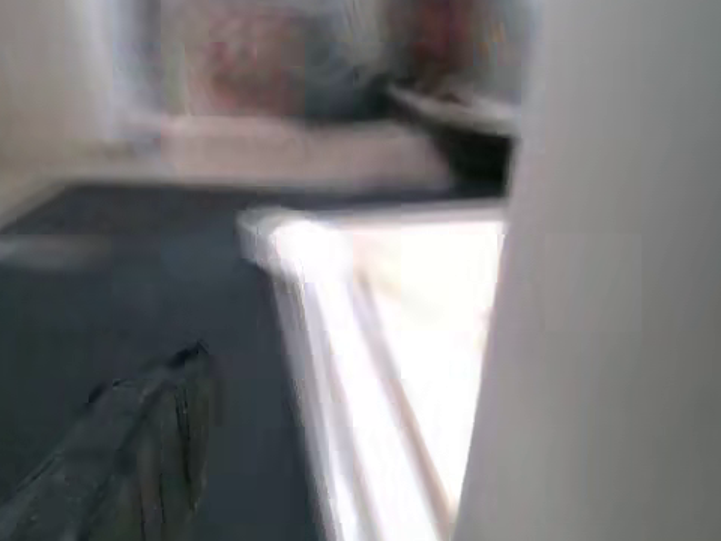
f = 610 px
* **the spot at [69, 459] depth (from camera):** 6.9 cm
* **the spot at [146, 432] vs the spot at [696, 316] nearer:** the spot at [696, 316]
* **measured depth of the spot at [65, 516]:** 6.1 cm
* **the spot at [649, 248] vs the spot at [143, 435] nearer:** the spot at [649, 248]
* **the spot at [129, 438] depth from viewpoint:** 7.2 cm
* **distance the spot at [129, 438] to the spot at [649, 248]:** 6.0 cm
